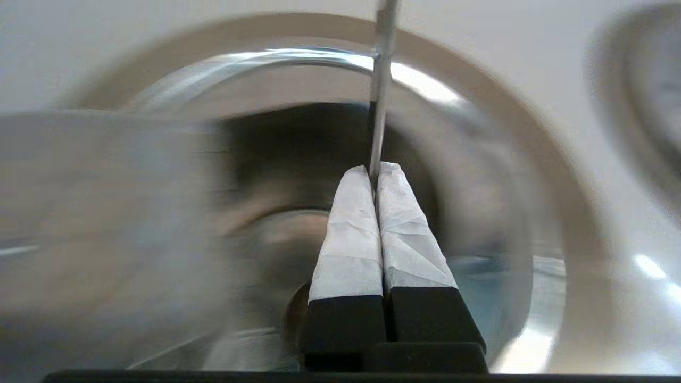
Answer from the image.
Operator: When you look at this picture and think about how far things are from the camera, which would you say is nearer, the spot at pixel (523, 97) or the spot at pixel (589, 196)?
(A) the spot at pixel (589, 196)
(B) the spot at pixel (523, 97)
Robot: A
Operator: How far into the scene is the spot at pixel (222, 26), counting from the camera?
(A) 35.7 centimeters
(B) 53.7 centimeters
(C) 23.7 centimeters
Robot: C
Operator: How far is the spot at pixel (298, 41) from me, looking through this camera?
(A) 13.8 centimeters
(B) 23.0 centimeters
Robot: B
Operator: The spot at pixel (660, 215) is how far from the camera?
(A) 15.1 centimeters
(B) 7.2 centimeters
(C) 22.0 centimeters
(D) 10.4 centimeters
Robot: C
